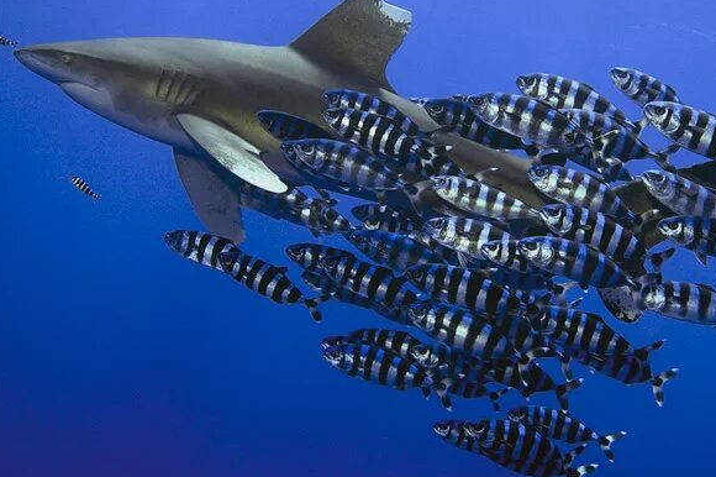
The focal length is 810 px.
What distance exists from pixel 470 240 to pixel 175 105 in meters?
2.93

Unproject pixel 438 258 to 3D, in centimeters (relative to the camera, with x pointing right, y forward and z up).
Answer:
(51, 503, -13)

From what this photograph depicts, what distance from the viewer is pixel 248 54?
6.63 metres

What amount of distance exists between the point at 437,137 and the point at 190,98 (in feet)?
6.42

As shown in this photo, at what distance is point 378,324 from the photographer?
31.8m

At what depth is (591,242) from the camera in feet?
14.0

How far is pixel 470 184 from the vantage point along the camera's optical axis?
14.7ft

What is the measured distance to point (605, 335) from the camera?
452cm

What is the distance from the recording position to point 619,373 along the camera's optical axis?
4708 millimetres

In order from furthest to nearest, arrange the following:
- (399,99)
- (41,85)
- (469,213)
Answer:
(41,85)
(399,99)
(469,213)

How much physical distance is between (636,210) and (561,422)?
1.42 m

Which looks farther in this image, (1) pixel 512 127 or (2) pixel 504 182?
(2) pixel 504 182

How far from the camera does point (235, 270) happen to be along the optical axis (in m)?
5.33

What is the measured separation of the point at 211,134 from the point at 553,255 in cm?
278

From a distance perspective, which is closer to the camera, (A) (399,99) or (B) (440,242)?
(B) (440,242)

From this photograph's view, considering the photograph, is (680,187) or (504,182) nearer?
(680,187)

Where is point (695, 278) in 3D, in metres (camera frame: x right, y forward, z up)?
(18.85, 44.44, -2.25)

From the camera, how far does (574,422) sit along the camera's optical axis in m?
5.16

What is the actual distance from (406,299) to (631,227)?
1396 mm

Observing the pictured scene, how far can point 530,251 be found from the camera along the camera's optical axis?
4.13m

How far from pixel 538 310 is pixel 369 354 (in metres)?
1.13

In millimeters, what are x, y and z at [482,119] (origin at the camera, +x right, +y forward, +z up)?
(725, 4658, 696)

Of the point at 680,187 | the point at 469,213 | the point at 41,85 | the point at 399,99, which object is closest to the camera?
the point at 680,187
